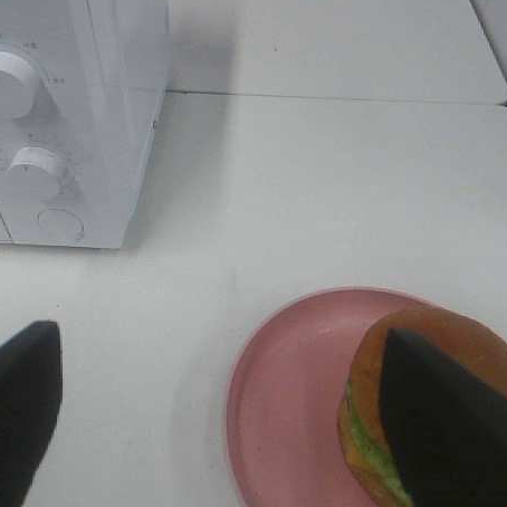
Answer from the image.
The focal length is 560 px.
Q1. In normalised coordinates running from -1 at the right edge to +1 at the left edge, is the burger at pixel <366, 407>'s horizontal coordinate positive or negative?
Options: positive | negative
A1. negative

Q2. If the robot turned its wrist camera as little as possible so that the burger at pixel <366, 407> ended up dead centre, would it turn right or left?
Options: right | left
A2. right

